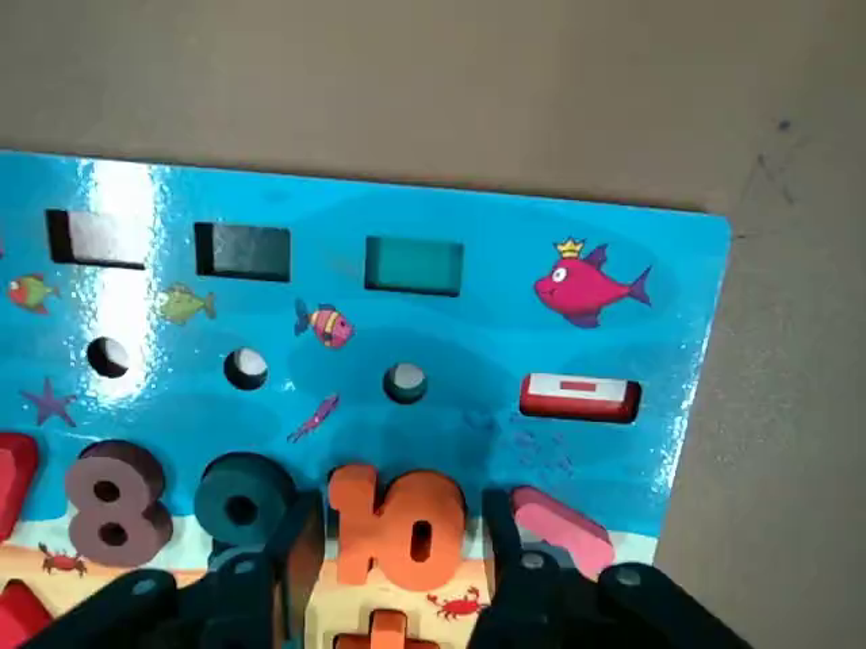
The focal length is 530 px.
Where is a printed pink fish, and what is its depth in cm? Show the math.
Position in the image: (329, 323)
Edges: (297, 314), (353, 334)
Size in pixels = sqrt((353 - 297)^2 + (334 - 314)^2) = 59 px
Actual size: about 1.7 cm
Distance from the camera = focal length * actual size / size in pixels = 530 * 1.7 / 59 = 15.3 cm
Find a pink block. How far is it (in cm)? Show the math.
Position in the image: (543, 514)
Edges: (551, 542), (575, 511)
Size in pixels = sqrt((575 - 551)^2 + (542 - 511)^2) = 39 px
Actual size: about 1.2 cm
Distance from the camera = focal length * actual size / size in pixels = 530 * 1.2 / 39 = 16.3 cm
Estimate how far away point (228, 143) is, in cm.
14.2
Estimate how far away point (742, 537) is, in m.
0.170
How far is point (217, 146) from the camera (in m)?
0.143
